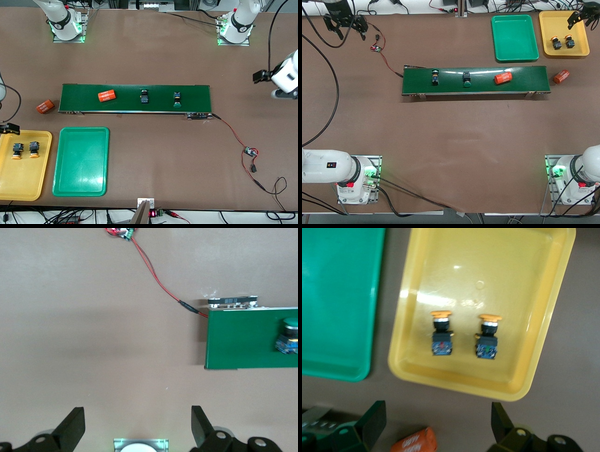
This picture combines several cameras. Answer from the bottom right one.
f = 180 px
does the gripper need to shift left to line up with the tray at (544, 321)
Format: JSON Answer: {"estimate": false}
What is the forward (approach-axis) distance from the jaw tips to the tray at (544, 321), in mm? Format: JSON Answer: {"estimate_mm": 163}
